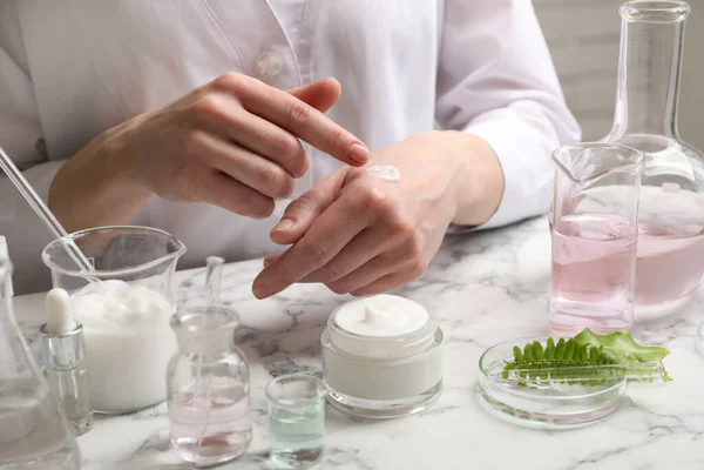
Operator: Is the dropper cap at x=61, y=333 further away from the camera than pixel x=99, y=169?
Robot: nope
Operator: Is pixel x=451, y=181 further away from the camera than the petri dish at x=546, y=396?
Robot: yep
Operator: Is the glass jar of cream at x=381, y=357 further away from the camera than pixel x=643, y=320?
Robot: nope
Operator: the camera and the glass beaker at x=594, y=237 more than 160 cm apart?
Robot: nope
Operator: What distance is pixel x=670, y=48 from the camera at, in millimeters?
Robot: 806 mm or so.
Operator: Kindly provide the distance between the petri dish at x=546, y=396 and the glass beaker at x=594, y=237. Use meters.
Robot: Close to 0.112 m.
